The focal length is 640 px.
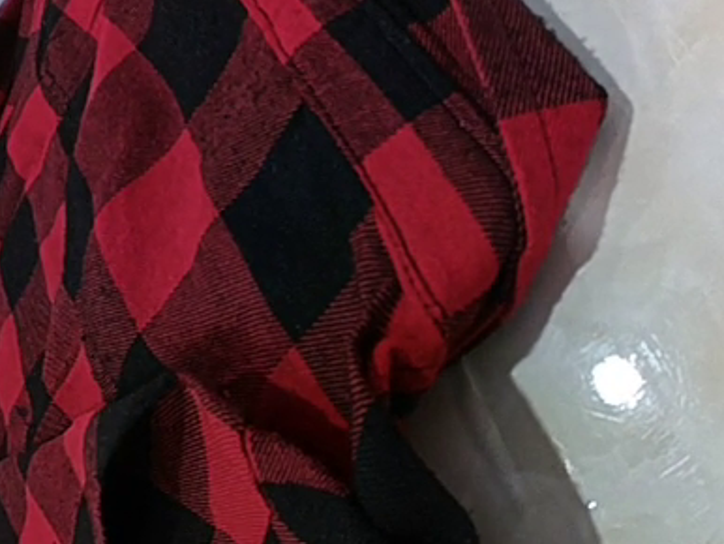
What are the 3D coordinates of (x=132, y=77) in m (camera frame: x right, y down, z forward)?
(-0.066, -0.056, 0.171)

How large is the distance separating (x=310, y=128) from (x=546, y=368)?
2.68 inches

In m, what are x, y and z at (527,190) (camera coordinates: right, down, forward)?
(0.027, -0.013, 0.100)

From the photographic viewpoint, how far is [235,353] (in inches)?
5.32

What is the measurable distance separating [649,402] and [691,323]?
0.049 ft

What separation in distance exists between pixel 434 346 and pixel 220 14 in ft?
0.340

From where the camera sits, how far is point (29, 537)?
7.76 inches

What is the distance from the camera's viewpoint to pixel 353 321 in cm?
11.8

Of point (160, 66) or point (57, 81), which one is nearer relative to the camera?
point (160, 66)

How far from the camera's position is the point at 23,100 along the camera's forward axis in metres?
0.276

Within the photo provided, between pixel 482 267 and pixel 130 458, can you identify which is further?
pixel 130 458

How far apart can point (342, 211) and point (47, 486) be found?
143mm

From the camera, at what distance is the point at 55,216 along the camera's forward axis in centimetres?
24.0

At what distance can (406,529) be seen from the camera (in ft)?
0.335

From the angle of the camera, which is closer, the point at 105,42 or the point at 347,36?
the point at 347,36

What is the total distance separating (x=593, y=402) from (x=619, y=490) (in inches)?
0.64

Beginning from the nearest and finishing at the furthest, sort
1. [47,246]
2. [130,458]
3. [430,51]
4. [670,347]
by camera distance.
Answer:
[670,347] < [430,51] < [130,458] < [47,246]

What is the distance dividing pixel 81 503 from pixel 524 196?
14.8 cm

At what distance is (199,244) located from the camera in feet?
0.478

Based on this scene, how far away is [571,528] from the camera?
0.103 m

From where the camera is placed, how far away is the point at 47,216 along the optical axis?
0.245m

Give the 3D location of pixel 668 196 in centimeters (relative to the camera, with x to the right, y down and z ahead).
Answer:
(5.2, -1.4, 9.9)

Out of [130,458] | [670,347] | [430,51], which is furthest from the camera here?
[130,458]
